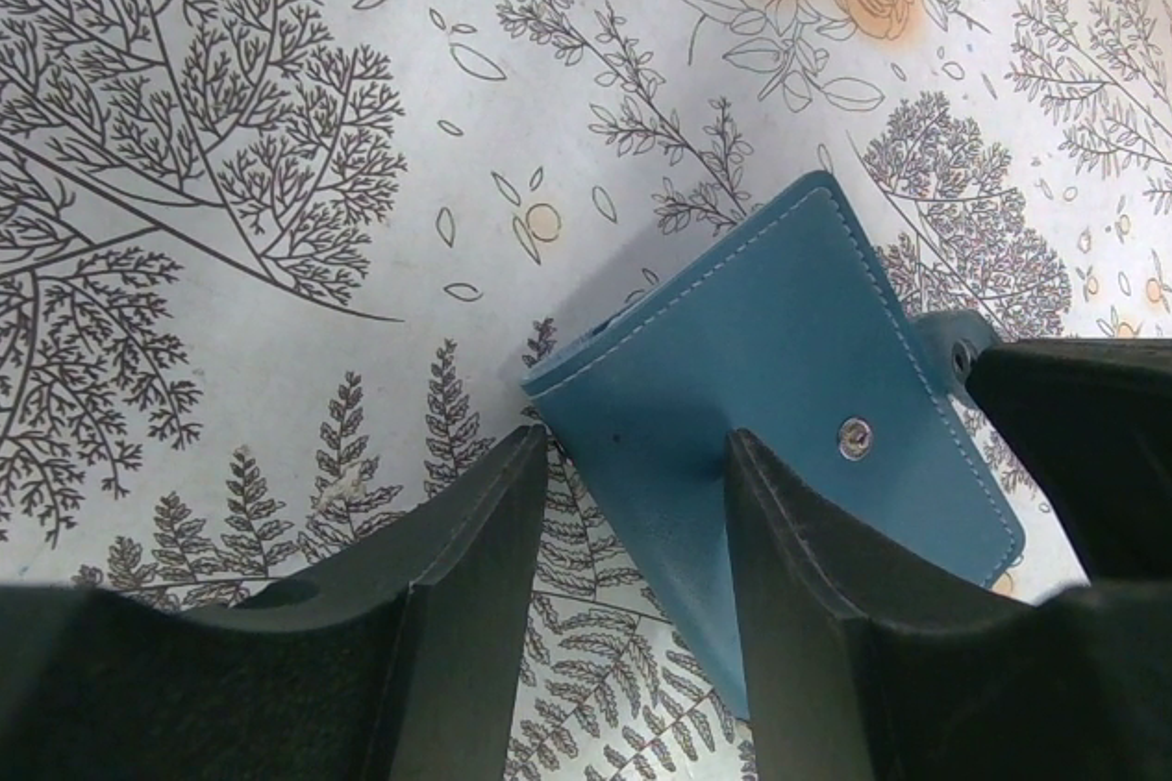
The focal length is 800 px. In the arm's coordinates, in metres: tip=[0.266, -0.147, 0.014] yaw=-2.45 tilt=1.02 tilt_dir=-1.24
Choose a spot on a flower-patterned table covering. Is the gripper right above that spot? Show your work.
Flower-patterned table covering: at (299, 141)
Where the gripper would land: (636, 445)
Error right in the image: about -0.060 m
Error up in the image: about 0.052 m
Image right, in the arm's axes = (cos(yaw), sin(yaw)) = (cos(-2.45), sin(-2.45)) = (-0.770, -0.638)
Image up, in the arm's axes = (-sin(yaw), cos(yaw)) = (0.638, -0.770)
Move = error right * image right + error up * image up = -0.060 * (-0.770, -0.638) + 0.052 * (0.638, -0.770) = (0.079, -0.002) m
Goal = tip + move = (0.266, -0.147) + (0.079, -0.002) = (0.345, -0.149) m
Length of the move = sqrt(0.079^2 + (-0.002)^2) = 0.079 m
Lined up (within 0.02 m)? 0.079 >= 0.02, so no
